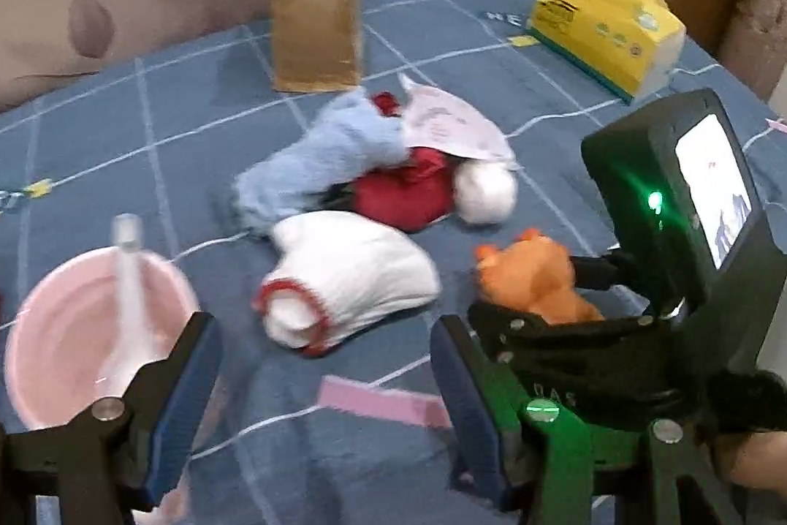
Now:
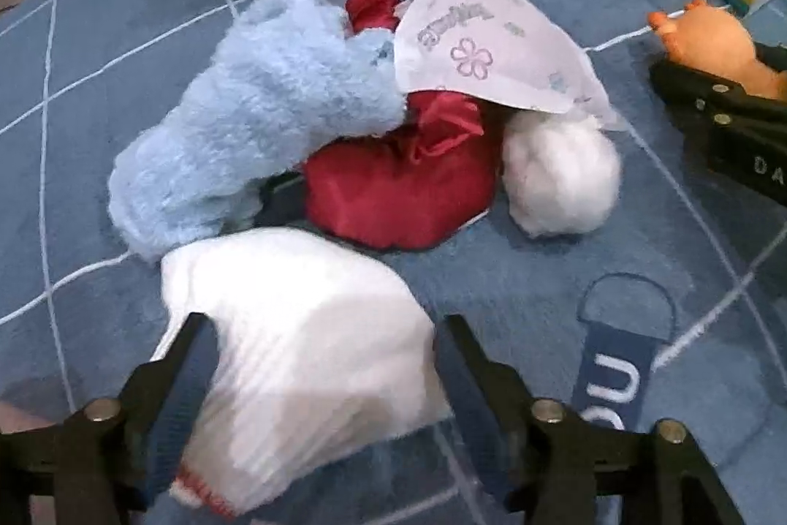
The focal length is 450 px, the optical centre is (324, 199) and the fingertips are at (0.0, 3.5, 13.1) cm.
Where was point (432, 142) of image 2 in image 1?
[419, 171]
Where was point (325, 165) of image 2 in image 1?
[366, 181]
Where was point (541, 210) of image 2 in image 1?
[474, 211]
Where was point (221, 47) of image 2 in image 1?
[323, 119]
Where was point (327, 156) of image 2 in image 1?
[367, 176]
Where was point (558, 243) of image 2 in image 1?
[484, 229]
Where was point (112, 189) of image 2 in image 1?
[243, 189]
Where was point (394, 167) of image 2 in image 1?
[400, 185]
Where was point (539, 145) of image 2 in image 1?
[473, 177]
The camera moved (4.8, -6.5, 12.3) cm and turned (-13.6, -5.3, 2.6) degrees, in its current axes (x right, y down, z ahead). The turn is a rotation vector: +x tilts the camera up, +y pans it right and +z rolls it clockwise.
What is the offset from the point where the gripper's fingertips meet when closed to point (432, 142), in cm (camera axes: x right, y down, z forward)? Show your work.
In image 1: (419, 171)
Lens distortion: small
With the camera's turn undone = (419, 171) rotated by (13.6, 5.3, -2.6) degrees = (465, 52)
Shift in y = 52 − 142 = -90 px
Pixels from centre = 52 − 199 = -147 px
Depth = (focal length × move down − pixels from centre × move ahead) ÷ shift = (450 × (-6.5) − (-147) × 12.3) ÷ (-90) = (-2925 − (-1808.1)) ÷ (-90) = -1116.9 ÷ (-90) = 12.4 cm
Right of the camera = (x − centre x) × depth ÷ focal length = (432 − 324) × 12.4 ÷ 450 = 3.0 cm
Down from the camera = (y − centre y) × depth ÷ focal length = (142 − 199) × 12.4 ÷ 450 = -1.6 cm
Offset = (right, down, depth) − fingertips = (3.0, -1.6, 12.4) − (0.0, 3.5, 13.1) = (3.0, -5.1, -0.7) cm
Between the fingers? no
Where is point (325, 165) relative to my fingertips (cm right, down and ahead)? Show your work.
In image 1: (366, 181)
Lens distortion: small
With the camera's turn undone = (366, 181) rotated by (13.6, 5.3, -2.6) degrees = (408, 67)
Shift in y = 67 − 165 = -98 px
Pixels from centre = 67 − 199 = -132 px
Depth = (focal length × move down − pixels from centre × move ahead) ÷ shift = (450 × (-6.5) − (-132) × 12.3) ÷ (-98) = (-2925 − (-1623.6)) ÷ (-98) = -1301.4 ÷ (-98) = 13.3 cm
Right of the camera = (x − centre x) × depth ÷ focal length = (325 − 324) × 13.3 ÷ 450 = 0.0 cm
Down from the camera = (y − centre y) × depth ÷ focal length = (165 − 199) × 13.3 ÷ 450 = -1.0 cm
Offset = (right, down, depth) − fingertips = (0.0, -1.0, 13.3) − (0.0, 3.5, 13.1) = (0.0, -4.5, 0.2) cm
Between the fingers? no
